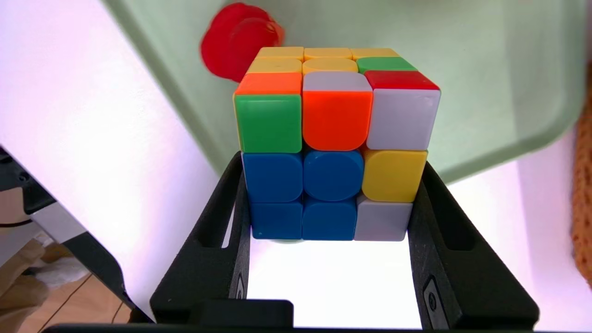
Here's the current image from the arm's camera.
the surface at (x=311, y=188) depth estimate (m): 0.11
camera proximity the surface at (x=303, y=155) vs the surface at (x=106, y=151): surface at (x=303, y=155)
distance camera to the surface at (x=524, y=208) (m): 0.27
